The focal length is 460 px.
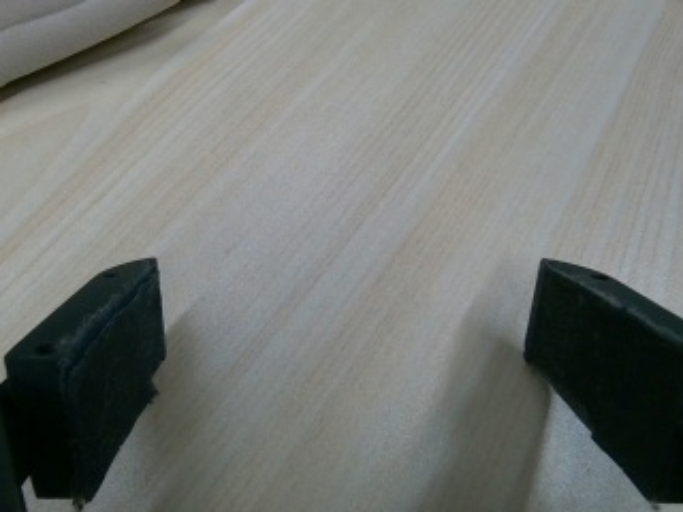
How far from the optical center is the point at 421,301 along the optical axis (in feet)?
0.375

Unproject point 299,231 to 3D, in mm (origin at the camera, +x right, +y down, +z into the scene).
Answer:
(-11, -6, 120)

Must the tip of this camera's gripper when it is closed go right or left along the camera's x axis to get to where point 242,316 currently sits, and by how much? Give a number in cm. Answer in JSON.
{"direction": "left", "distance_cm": 2.4}

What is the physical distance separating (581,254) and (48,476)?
123 millimetres

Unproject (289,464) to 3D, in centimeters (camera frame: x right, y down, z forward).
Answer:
(-1.1, 4.3, 9.5)

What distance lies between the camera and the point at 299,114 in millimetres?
139

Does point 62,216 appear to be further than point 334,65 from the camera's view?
No

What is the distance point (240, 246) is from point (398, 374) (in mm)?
50

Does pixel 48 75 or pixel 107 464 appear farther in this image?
pixel 48 75

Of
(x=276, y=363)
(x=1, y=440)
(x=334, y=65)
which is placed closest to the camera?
(x=1, y=440)

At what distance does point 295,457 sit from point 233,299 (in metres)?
0.038

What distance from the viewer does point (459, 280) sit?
4.63 inches

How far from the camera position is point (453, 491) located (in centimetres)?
9.6

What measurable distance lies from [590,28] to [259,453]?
171 millimetres

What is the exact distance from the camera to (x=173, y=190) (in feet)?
0.405

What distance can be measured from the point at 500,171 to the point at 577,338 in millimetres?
64

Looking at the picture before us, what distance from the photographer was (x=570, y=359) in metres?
0.084

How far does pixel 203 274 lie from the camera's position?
0.113 m

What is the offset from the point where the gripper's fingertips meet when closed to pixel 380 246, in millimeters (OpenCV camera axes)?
(9, -10, 6)

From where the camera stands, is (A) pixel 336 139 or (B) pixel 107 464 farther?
(A) pixel 336 139

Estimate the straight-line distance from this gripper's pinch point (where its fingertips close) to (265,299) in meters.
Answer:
0.019

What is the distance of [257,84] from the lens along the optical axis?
0.143 meters

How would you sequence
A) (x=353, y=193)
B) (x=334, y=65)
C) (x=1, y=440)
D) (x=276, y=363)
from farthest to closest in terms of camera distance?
1. (x=334, y=65)
2. (x=353, y=193)
3. (x=276, y=363)
4. (x=1, y=440)

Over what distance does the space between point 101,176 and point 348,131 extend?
0.235ft

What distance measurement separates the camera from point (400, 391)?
0.104 meters

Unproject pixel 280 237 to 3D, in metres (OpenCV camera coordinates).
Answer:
(-0.016, -0.005, 0.119)

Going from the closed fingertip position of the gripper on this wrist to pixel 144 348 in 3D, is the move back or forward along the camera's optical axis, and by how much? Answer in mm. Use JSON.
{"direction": "back", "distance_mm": 35}
